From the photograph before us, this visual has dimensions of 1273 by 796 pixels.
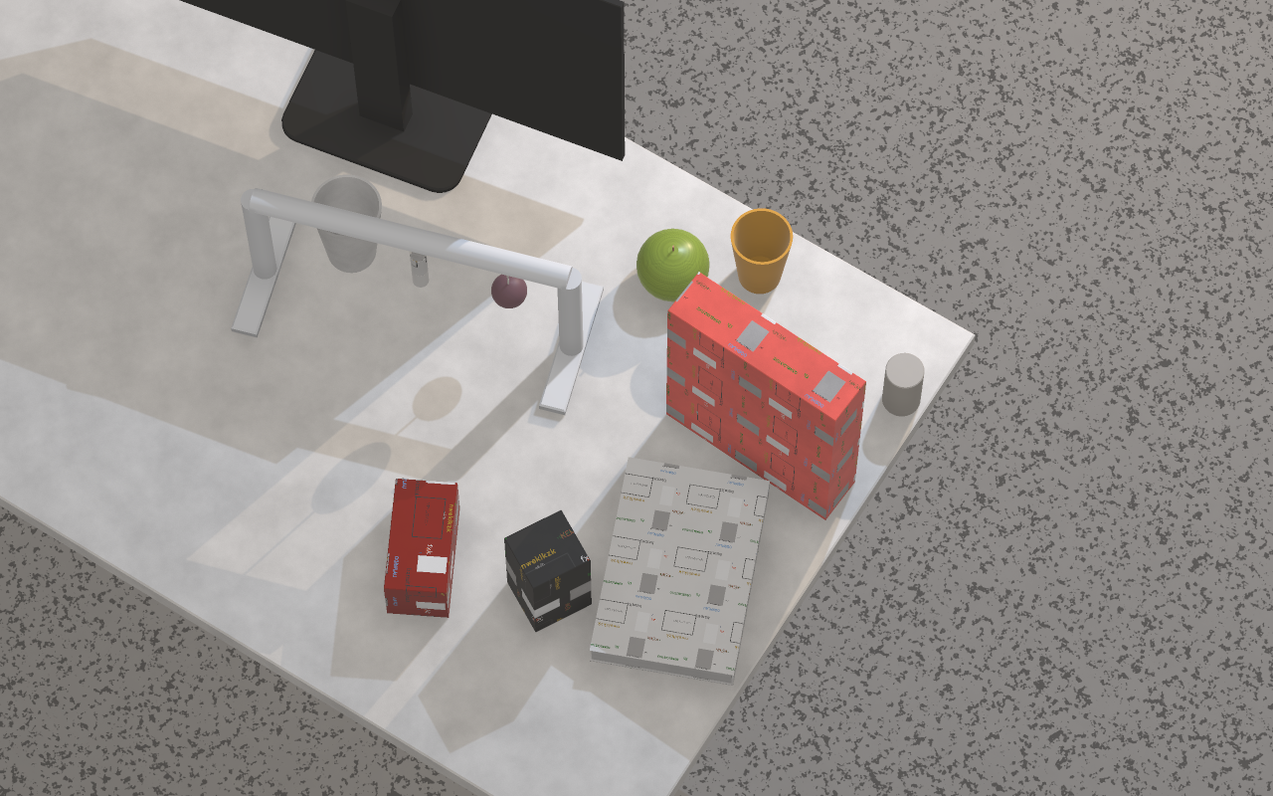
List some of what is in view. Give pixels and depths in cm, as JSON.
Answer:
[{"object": "book", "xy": [679, 571], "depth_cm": 488.1}, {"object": "monitor", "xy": [446, 77], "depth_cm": 501.9}]

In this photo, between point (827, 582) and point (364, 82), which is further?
point (827, 582)

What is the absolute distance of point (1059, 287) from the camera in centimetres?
584.1

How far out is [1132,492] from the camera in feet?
18.778

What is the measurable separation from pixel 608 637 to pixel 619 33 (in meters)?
0.650

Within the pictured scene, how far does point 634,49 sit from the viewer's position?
19.633 feet

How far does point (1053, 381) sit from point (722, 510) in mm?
992

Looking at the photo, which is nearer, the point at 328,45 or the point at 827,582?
the point at 328,45

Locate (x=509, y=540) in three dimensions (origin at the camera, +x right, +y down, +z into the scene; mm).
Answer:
(-135, 152, 4791)

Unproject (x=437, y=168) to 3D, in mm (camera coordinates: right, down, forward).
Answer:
(-226, -260, 5106)

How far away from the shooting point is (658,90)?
234.61 inches

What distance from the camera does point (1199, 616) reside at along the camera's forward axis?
18.551 ft

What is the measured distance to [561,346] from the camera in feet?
16.402

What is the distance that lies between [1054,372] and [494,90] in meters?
1.099

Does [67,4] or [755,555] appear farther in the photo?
[67,4]

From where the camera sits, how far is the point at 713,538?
4.897 m

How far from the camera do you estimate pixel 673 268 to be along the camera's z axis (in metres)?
4.986

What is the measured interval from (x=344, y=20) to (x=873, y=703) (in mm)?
1184
